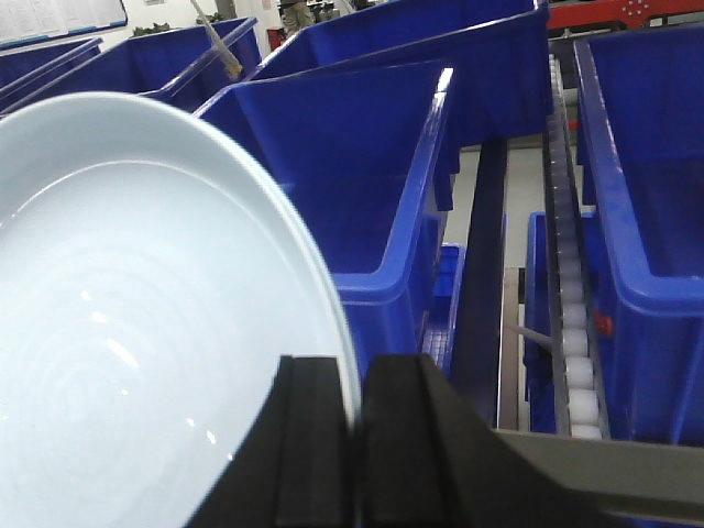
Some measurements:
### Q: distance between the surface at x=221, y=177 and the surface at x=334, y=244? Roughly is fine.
23 inches

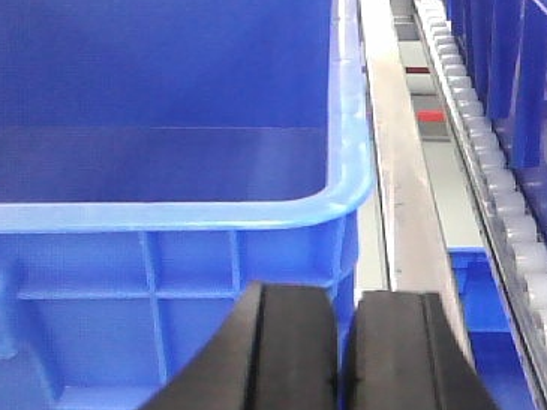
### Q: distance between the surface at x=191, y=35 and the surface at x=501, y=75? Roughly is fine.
11 inches

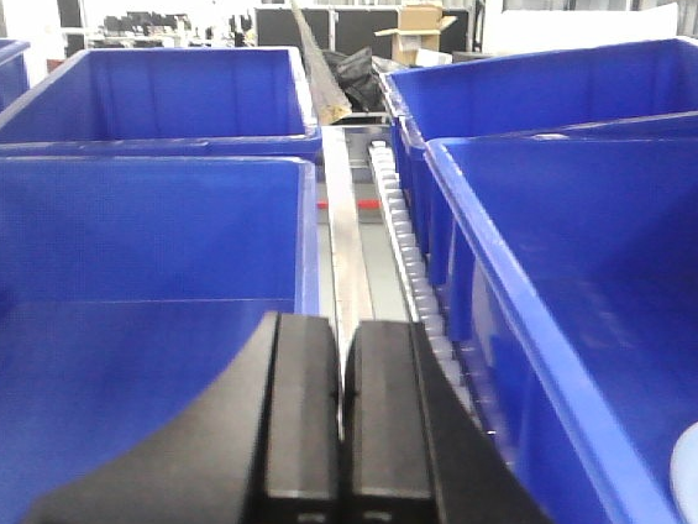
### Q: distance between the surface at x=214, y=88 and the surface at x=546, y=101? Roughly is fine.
21 inches

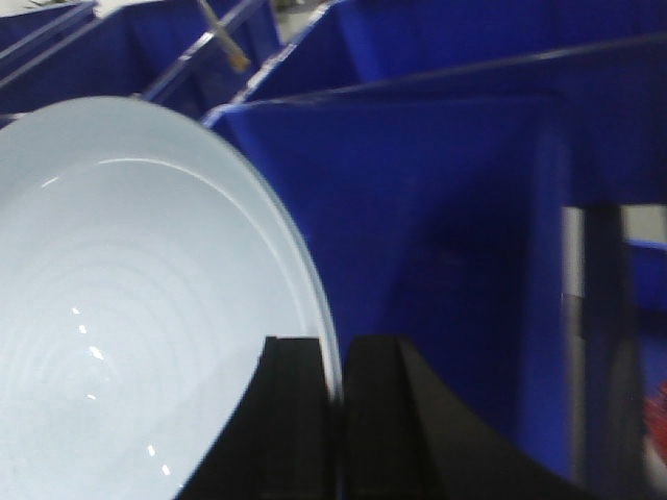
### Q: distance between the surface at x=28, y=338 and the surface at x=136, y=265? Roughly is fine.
2 inches

